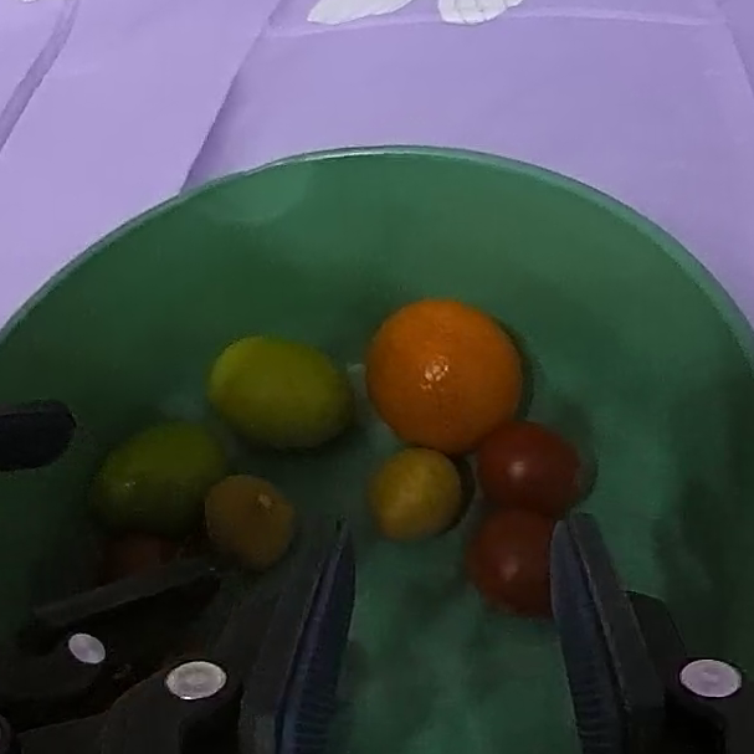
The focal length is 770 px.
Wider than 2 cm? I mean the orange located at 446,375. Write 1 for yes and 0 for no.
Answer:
1
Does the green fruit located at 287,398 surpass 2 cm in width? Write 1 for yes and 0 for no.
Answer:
1
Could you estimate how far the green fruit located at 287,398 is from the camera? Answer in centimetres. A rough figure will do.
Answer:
22 cm.
